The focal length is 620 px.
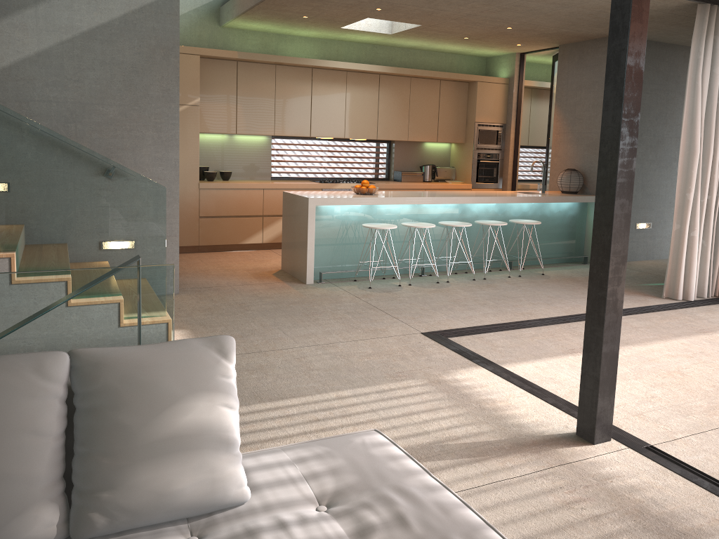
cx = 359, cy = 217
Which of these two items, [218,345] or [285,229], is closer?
[218,345]

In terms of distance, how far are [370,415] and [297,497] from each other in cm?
151

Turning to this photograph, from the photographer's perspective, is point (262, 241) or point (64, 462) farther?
point (262, 241)

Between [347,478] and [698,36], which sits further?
[698,36]

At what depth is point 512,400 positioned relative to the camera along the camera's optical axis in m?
3.65

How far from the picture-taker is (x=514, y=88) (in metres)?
9.65

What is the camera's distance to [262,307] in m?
5.49

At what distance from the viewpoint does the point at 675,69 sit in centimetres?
842

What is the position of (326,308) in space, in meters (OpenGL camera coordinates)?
(-0.29, -0.81, -5.52)

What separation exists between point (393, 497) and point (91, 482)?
0.86m

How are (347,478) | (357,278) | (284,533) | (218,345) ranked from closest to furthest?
(284,533)
(218,345)
(347,478)
(357,278)

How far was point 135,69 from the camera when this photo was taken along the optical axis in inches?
215

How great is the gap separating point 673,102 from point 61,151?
773cm

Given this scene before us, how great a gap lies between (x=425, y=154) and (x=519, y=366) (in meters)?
6.02

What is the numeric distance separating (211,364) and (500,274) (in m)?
5.87

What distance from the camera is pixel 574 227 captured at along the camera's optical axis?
323 inches

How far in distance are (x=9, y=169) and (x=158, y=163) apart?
1.72 metres

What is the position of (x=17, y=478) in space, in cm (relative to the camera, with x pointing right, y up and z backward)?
(-86, -66, -156)

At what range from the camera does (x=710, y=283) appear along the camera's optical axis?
6461mm

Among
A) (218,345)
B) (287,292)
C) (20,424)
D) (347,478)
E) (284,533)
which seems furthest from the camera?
(287,292)

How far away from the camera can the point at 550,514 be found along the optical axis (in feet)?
8.26

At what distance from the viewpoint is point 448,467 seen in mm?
2856

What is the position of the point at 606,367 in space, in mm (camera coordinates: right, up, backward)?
(1233, -749, -3099)
